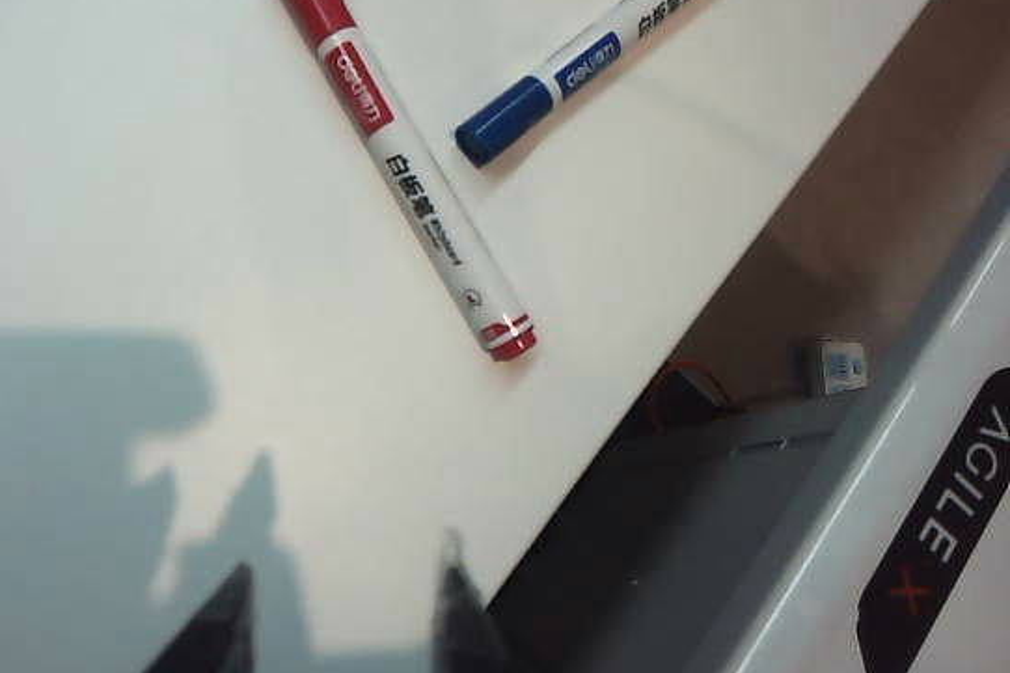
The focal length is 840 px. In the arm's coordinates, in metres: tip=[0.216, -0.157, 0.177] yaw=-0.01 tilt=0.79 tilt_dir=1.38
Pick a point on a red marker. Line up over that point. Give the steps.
Red marker: pixel (502, 327)
Spot straight below the gripper: (295, 534)
Gap right in the image ≈ 0.057 m
Gap up in the image ≈ 0.060 m
Image right, in the arm's axes = (cos(yaw), sin(yaw)) = (cos(-0.01), sin(-0.01)) = (1.000, -0.010)
Image up, in the arm's axes = (-sin(yaw), cos(yaw)) = (0.010, 1.000)
Move = gap right × image right + gap up × image up = 0.057 × (1.000, -0.010) + 0.060 × (0.010, 1.000) = (0.058, 0.059) m
Target = tip + move = (0.216, -0.157) + (0.058, 0.059) = (0.274, -0.098) m
Length of the move = √(0.058² + 0.059²) = 0.083 m
Lined up before moving (within 0.02 m)? 0.083 ≥ 0.02, so no
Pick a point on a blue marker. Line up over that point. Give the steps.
Blue marker: pixel (494, 127)
Spot straight below the gripper: (295, 534)
Gap right in the image ≈ 0.054 m
Gap up in the image ≈ 0.123 m
Image right, in the arm's axes = (cos(yaw), sin(yaw)) = (cos(-0.01), sin(-0.01)) = (1.000, -0.010)
Image up, in the arm's axes = (-sin(yaw), cos(yaw)) = (0.010, 1.000)
Move = gap right × image right + gap up × image up = 0.054 × (1.000, -0.010) + 0.123 × (0.010, 1.000) = (0.055, 0.122) m
Target = tip + move = (0.216, -0.157) + (0.055, 0.122) = (0.271, -0.035) m
Length of the move = √(0.055² + 0.122²) = 0.134 m
Lined up before moving (within 0.02 m)? 0.134 ≥ 0.02, so no
